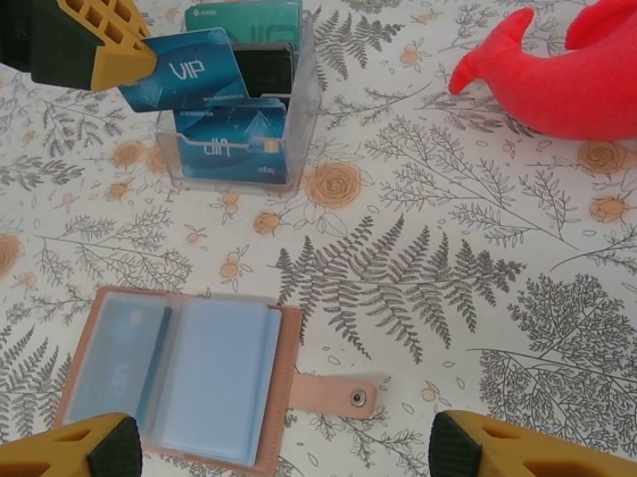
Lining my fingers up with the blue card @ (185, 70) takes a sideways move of 6cm left.
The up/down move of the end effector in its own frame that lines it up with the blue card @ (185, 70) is 6cm up.
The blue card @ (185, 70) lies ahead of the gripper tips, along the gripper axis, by 23cm.
